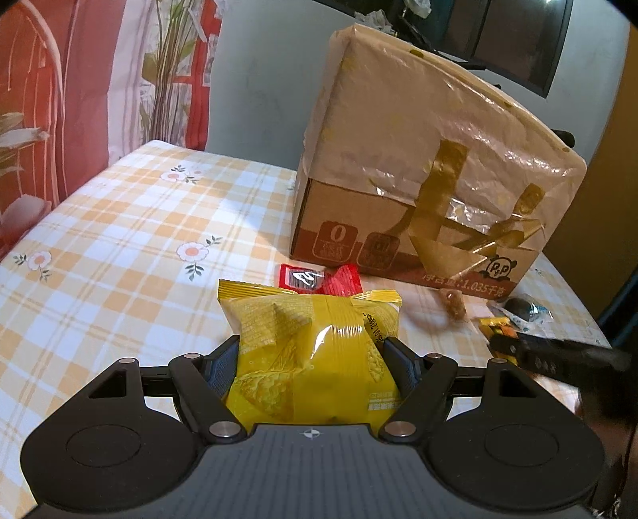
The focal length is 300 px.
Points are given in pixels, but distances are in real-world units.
distance point (489, 54) to point (325, 192):
65.8 in.
point (489, 54) range from camera:
42.4 in.
point (63, 331) z distance from camera:
6.5 in.
point (231, 191) depth (from camera):
15.0 in.
estimated depth of point (504, 172):
8.9 in.
point (347, 59) z distance from camera:
7.0 in.
viewer distance to point (325, 192):
9.8 in.
